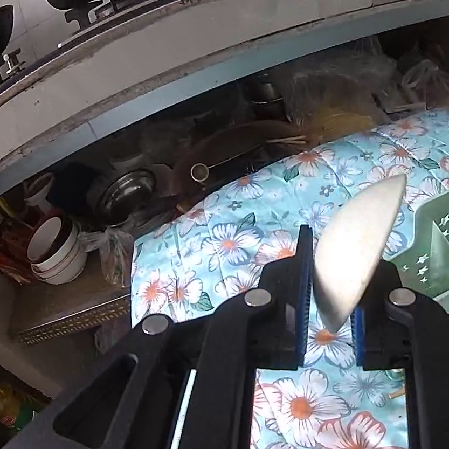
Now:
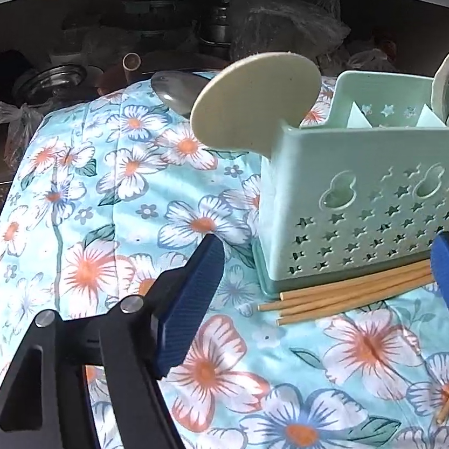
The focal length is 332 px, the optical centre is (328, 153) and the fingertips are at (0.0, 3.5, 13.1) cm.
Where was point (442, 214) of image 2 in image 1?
out of view
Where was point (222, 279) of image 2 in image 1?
[355, 380]
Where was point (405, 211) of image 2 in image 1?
out of view
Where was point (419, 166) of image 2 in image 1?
out of view
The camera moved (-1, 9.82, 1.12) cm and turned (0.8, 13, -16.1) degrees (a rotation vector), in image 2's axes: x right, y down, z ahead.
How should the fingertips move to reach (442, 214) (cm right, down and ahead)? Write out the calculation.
Match in image 1: out of view, so can't triangulate
Estimated depth: about 23.2 cm
Right of the camera: about 8.4 cm
Down from the camera: about 4.5 cm
Offset = (right, down, depth) - fingertips = (8.4, 4.5, 23.2) - (0.0, 3.5, 13.1) = (8.4, 1.0, 10.1) cm
Between the fingers? no
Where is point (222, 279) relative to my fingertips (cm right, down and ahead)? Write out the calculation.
Match in image 1: (355, 380)
Lens distortion: too large to triangulate
Estimated depth: about 21.4 cm
Right of the camera: about -7.5 cm
Down from the camera: about 8.9 cm
Offset = (right, down, depth) - fingertips = (-7.5, 8.9, 21.4) - (0.0, 3.5, 13.1) = (-7.5, 5.4, 8.3) cm
Between the fingers? no
